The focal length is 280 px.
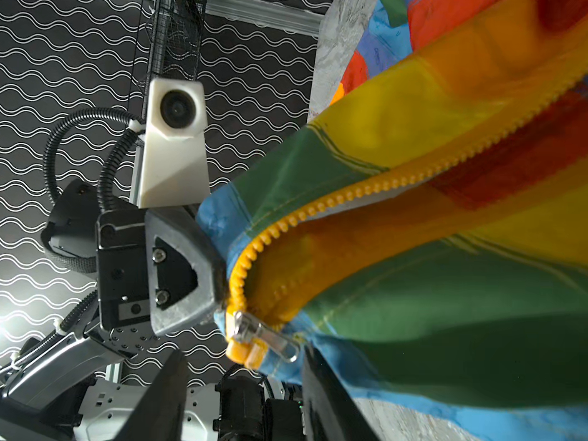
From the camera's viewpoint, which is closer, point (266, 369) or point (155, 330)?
point (266, 369)

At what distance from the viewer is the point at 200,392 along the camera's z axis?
0.420m

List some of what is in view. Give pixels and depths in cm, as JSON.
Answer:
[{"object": "zipper slider", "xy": [243, 328], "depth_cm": 9.7}]

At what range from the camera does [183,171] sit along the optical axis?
0.176m

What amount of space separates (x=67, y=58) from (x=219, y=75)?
14.26 inches

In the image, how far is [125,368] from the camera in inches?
25.66

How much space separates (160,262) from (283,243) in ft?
0.259

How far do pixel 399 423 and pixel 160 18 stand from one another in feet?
2.671

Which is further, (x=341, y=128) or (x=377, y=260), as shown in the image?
(x=341, y=128)

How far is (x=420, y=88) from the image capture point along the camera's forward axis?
126 millimetres

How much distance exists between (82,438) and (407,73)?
1.654ft

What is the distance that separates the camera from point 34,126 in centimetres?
54.8

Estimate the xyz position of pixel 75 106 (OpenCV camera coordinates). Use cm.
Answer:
(-52.0, -25.5, 57.4)

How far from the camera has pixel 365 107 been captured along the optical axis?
126 millimetres

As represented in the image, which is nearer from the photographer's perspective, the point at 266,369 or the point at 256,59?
the point at 266,369

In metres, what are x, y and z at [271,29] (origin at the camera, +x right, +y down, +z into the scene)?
(-0.062, -0.469, 0.711)

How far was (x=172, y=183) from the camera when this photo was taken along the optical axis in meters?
0.175

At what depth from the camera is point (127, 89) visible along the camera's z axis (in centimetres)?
60.9
